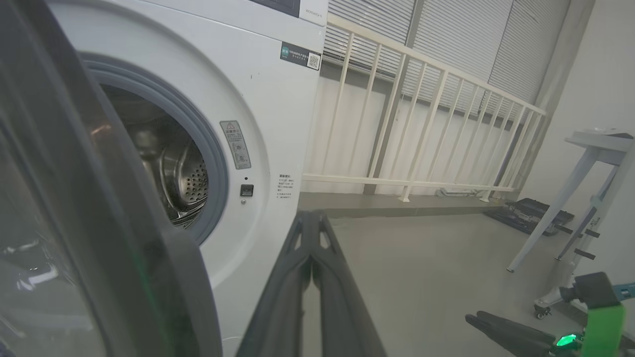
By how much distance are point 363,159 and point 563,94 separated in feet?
6.064

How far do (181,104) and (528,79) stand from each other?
2.408 m

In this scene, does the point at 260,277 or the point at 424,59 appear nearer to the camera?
the point at 260,277

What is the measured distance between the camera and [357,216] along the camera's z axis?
1451mm

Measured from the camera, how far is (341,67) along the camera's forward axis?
1210mm

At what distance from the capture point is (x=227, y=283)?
17.07 inches

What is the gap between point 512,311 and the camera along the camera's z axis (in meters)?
0.881

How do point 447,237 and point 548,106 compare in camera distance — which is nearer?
point 447,237

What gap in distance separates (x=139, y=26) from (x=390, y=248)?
1.176m

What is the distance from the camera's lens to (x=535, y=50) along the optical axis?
5.693 feet

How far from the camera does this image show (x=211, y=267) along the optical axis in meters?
0.423

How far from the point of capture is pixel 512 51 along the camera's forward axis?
5.414 feet

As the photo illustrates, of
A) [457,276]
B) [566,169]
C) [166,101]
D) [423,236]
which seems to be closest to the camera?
[166,101]

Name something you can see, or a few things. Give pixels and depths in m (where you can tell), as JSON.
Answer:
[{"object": "white railing", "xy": [421, 123], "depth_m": 1.481}, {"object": "door", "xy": [99, 223]}]

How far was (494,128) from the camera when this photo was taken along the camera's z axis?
5.755ft

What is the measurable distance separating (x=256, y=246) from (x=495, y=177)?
7.060ft

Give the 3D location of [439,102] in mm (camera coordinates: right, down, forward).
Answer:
(748, -423, 1474)

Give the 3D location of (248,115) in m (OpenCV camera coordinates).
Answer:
(-0.100, -0.085, 0.362)
